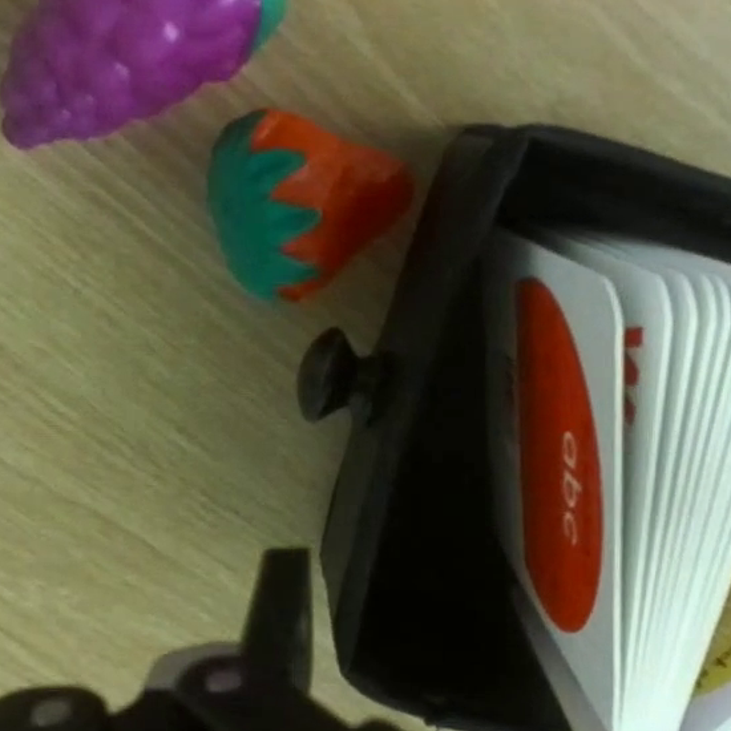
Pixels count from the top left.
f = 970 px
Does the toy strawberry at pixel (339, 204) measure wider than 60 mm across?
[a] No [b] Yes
[a]
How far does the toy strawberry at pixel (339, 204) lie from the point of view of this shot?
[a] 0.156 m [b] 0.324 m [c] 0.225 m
[c]
